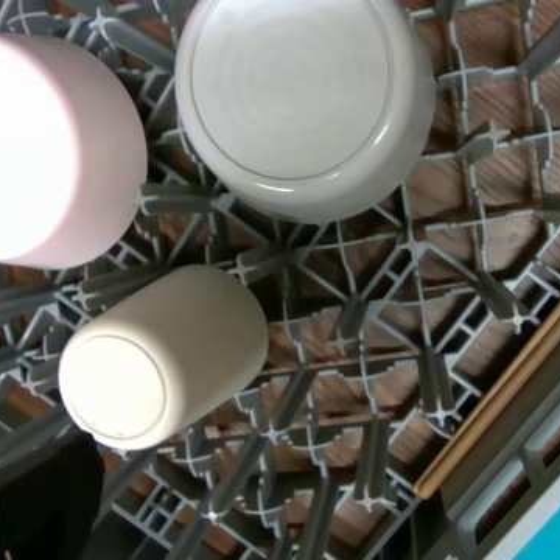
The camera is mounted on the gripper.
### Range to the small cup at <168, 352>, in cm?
20.2 cm

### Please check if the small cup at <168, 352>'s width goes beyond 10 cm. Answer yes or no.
no

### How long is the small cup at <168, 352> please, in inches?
4.1 in

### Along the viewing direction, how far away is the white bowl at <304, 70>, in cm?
19.8 cm

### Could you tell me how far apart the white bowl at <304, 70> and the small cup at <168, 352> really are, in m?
0.124 m

